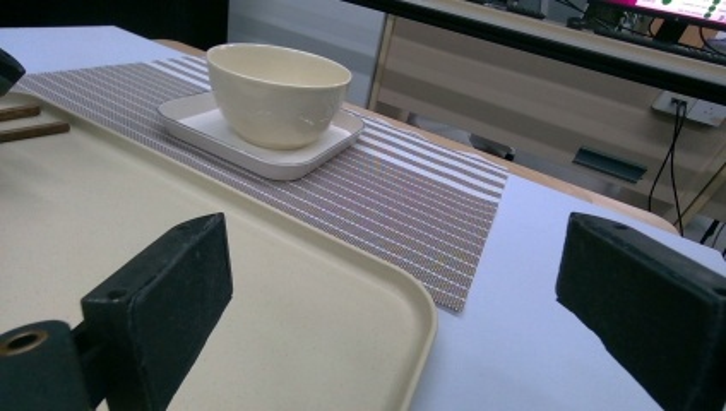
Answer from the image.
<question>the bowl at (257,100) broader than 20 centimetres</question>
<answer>No.</answer>
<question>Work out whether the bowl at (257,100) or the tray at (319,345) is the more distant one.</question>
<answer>The bowl.</answer>
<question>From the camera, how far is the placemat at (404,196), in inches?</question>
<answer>~12.2 inches.</answer>
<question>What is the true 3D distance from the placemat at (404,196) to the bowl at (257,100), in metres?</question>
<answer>~0.137 metres.</answer>
